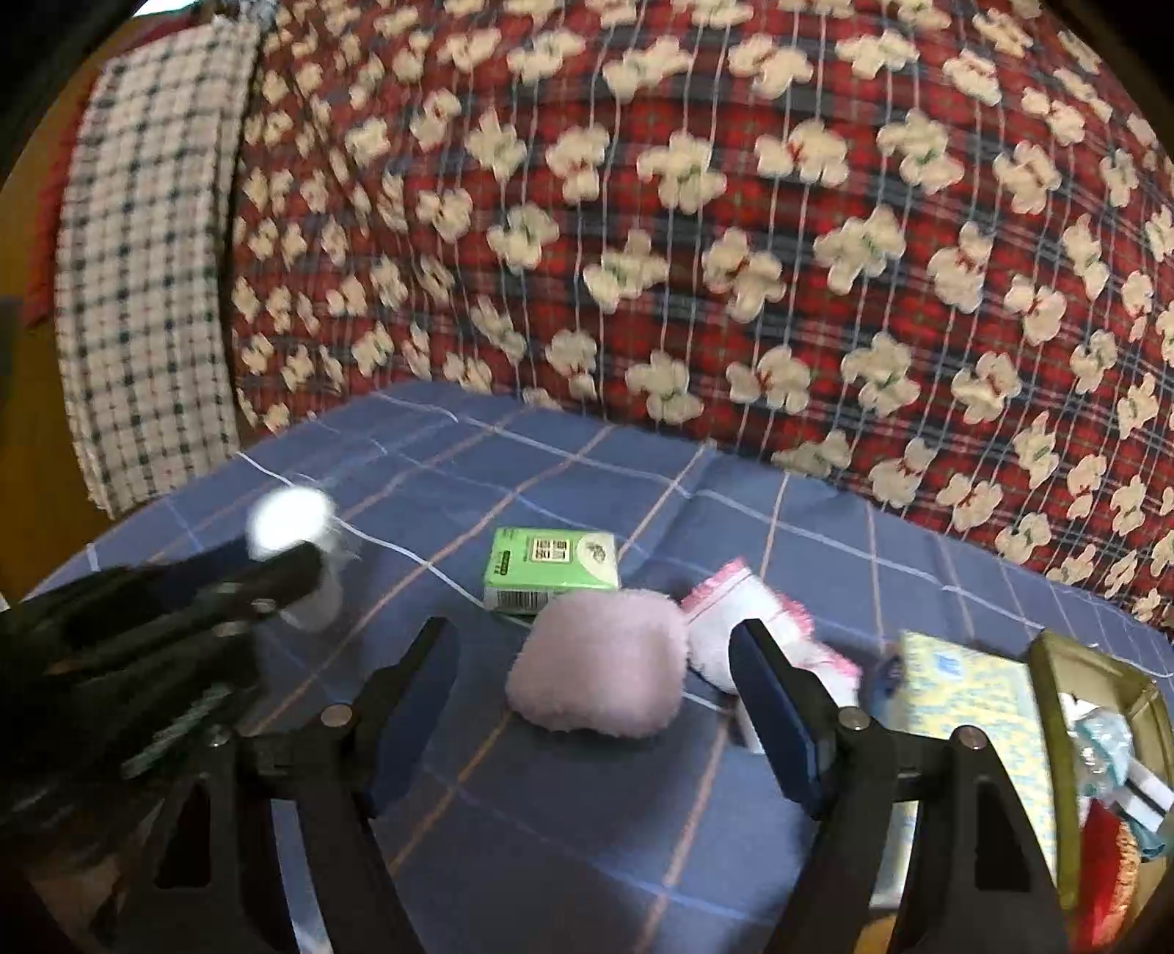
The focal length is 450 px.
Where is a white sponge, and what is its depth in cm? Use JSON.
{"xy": [601, 660], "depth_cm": 16.4}
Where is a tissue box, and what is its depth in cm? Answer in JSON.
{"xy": [947, 687], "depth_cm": 13.6}
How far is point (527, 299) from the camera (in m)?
0.410
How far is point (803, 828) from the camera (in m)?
0.136
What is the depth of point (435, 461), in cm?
35.6
